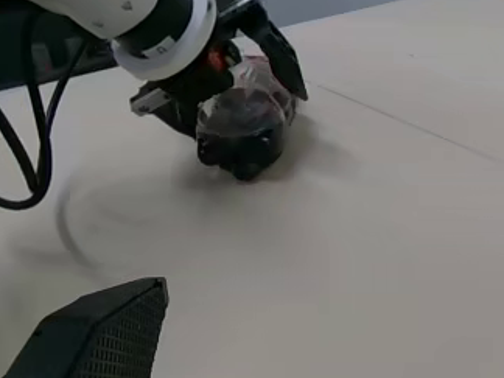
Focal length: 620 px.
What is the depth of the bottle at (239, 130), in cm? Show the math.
True size ~ 7.6 cm
Opposite edges: (208, 166), (280, 85)
Size in the image = sqrt((280 - 208)**2 + (166 - 85)**2) = 108 px
Depth = focal length * true size / size in the image = 620 * 7.6 / 108 = 43.6 cm
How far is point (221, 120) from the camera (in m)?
0.41
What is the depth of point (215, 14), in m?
0.36
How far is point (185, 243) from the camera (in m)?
0.36
